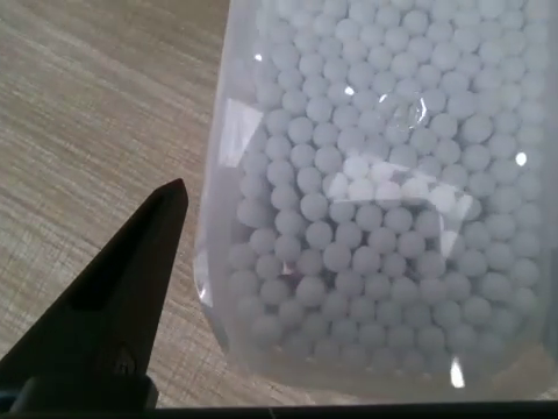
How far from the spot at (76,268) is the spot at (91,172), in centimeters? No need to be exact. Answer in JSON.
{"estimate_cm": 4}
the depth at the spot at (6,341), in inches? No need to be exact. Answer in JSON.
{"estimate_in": 6}
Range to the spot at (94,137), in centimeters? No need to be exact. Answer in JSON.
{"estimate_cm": 17}
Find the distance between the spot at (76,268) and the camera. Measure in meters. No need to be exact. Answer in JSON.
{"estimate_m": 0.16}
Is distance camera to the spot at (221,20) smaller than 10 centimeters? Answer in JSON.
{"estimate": false}
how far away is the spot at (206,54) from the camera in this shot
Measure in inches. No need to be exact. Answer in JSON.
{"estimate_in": 7}
